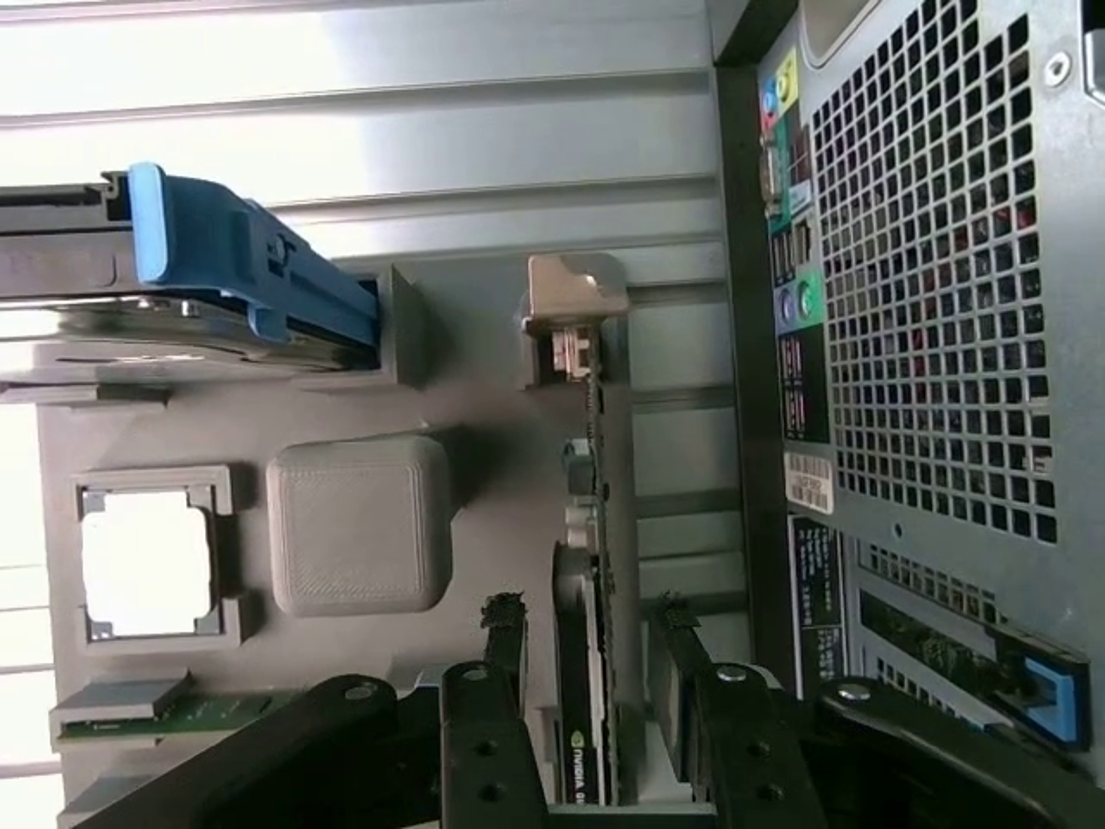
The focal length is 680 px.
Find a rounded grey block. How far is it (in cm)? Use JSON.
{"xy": [359, 524], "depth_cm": 11.2}
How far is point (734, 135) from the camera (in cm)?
23.9
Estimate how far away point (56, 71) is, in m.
0.253
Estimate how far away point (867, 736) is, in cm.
9.3
